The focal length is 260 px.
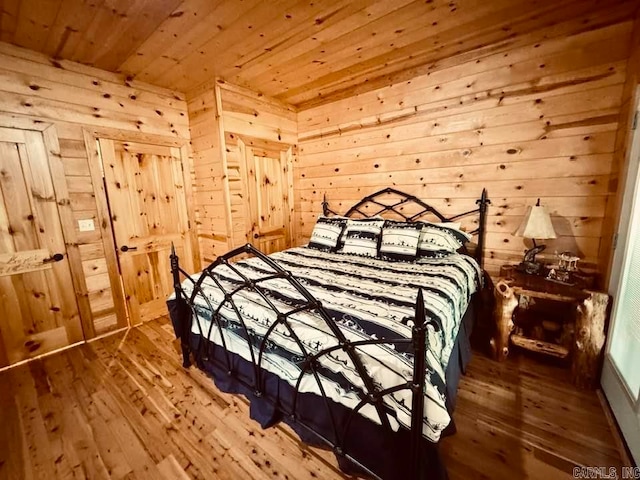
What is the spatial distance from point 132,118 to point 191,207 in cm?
105

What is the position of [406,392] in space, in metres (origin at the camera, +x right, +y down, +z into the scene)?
(0.32, 0.57, 0.98)

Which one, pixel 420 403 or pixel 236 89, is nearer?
pixel 420 403

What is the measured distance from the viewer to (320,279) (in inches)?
72.1

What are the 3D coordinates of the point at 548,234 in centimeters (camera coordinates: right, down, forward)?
(167, -4, 192)

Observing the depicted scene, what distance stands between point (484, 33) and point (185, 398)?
3500 mm

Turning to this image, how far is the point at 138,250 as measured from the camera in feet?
9.29

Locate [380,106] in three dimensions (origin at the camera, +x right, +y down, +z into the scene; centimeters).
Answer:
(67, -147, 289)

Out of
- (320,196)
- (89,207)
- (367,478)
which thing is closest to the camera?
(367,478)

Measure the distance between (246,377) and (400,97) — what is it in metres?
2.90

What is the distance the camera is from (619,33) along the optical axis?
5.93 feet

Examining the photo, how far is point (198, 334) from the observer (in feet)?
6.30

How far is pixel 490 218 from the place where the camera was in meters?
2.39

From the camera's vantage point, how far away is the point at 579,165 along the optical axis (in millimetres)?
1999

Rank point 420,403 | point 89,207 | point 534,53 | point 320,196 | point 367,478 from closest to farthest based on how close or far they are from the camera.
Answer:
point 420,403 < point 367,478 < point 534,53 < point 89,207 < point 320,196

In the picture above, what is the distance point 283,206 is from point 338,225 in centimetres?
109

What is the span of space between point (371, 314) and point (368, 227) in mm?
1446

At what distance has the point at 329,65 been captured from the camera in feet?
8.26

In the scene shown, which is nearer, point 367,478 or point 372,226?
point 367,478

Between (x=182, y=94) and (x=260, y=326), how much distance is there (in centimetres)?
298

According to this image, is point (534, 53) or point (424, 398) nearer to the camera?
point (424, 398)

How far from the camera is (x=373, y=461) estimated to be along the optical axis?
1.14 metres

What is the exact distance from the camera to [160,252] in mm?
3000
